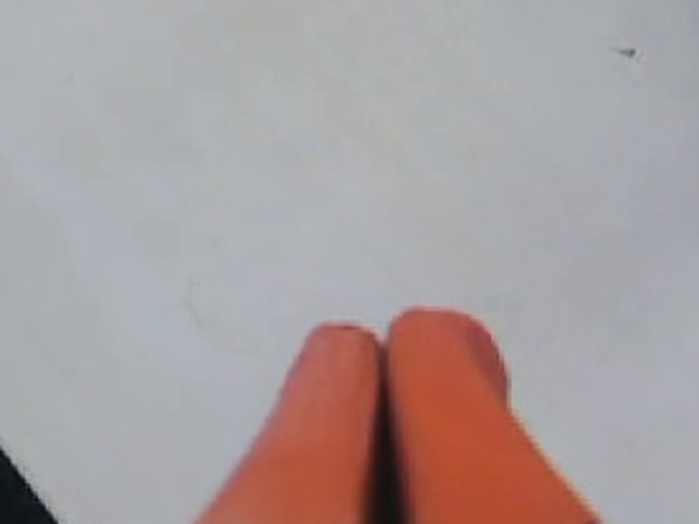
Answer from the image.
<question>Find the depth of pixel column 371, row 484. Use centimeters. Just the number.</question>
<answer>9.3</answer>
<question>What's the distance from my viewpoint to pixel column 358, row 277, in centimeters? Just the number.</question>
<answer>27.8</answer>
<question>Work out how far pixel column 386, row 170 is from the camera's viewpoint. Use centimeters. Just the number.</question>
<answer>27.3</answer>
